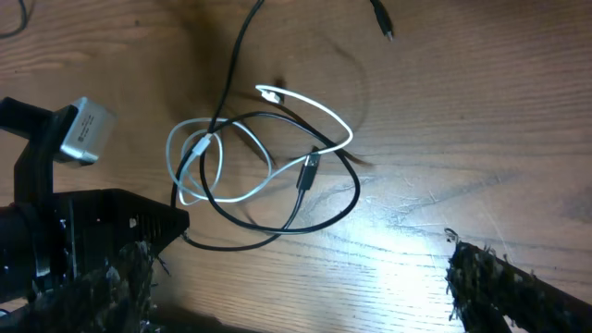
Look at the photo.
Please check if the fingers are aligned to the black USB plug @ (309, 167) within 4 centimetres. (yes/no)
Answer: No
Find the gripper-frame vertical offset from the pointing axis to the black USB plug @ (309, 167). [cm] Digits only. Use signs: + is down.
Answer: 6.2
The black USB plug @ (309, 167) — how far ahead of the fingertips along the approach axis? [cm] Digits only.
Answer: 21.3
